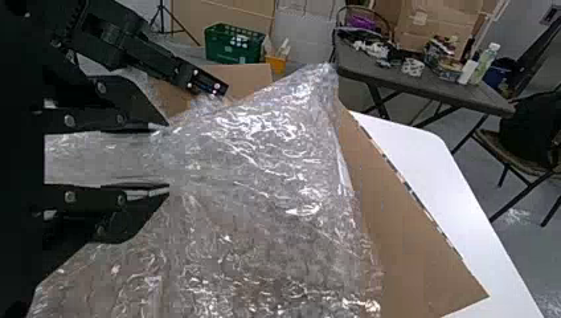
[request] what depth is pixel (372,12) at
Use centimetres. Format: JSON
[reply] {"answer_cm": 288.7}
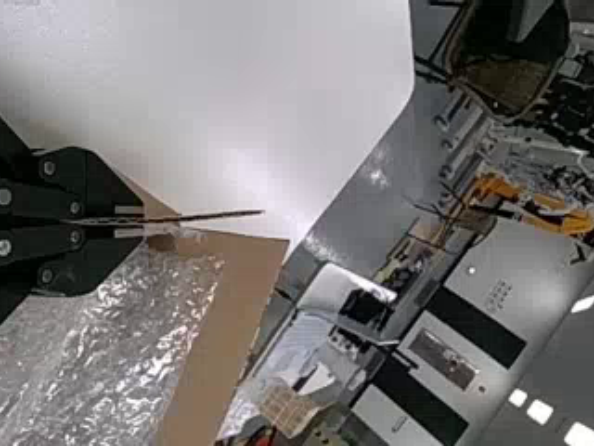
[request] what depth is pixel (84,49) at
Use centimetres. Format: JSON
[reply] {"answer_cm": 26.1}
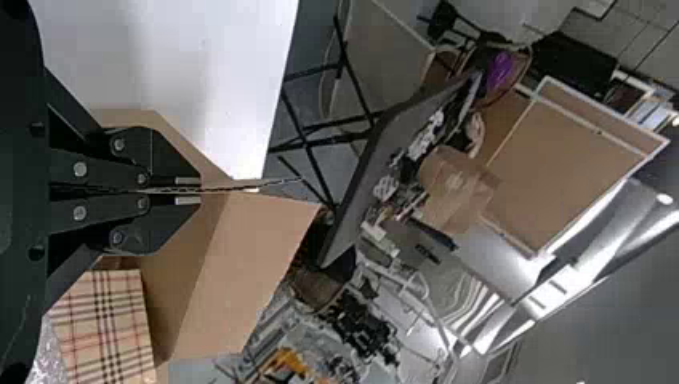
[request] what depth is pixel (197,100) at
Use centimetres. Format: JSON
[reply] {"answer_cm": 37.6}
